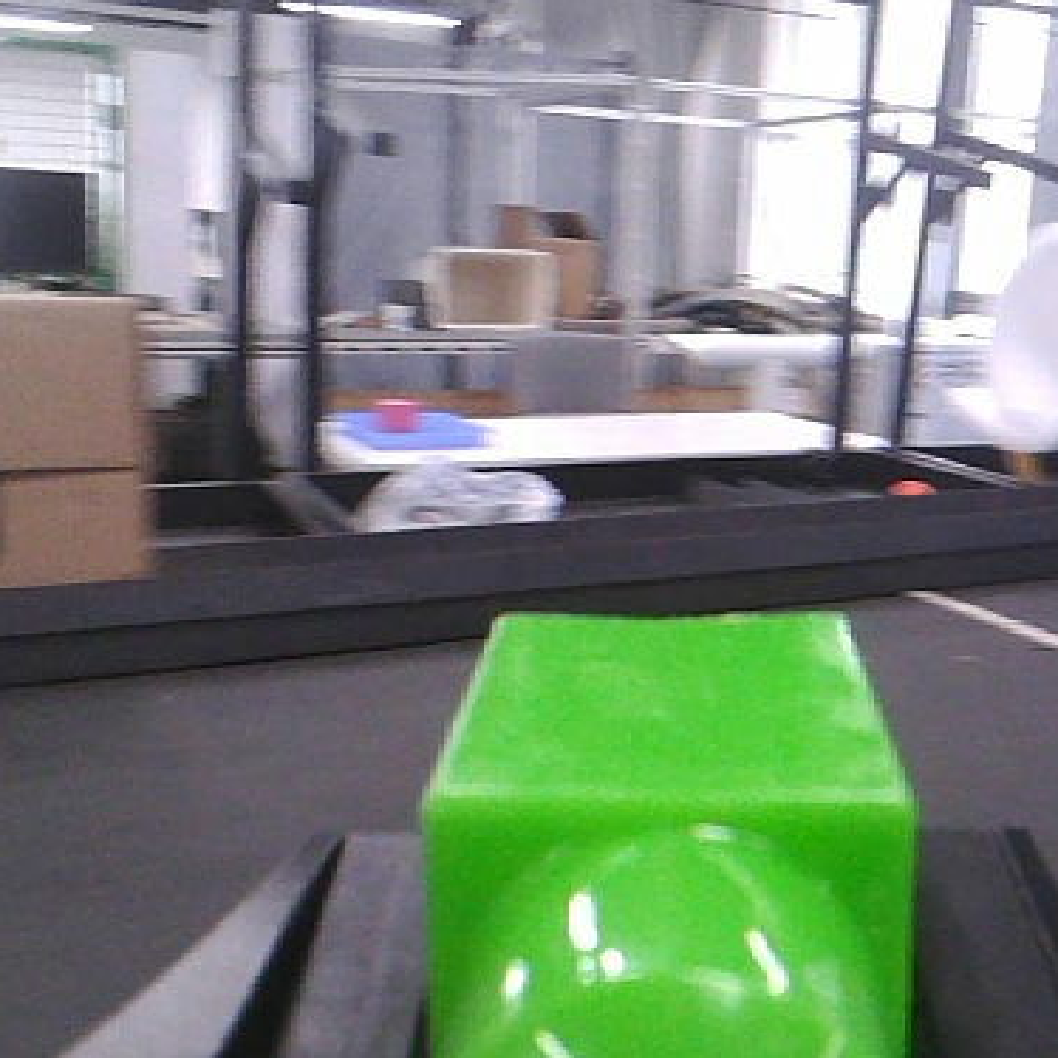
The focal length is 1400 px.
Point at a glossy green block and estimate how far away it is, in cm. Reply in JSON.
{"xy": [671, 810], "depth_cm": 9.8}
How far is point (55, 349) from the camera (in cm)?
102.1
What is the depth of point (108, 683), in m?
1.050
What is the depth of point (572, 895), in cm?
9.3
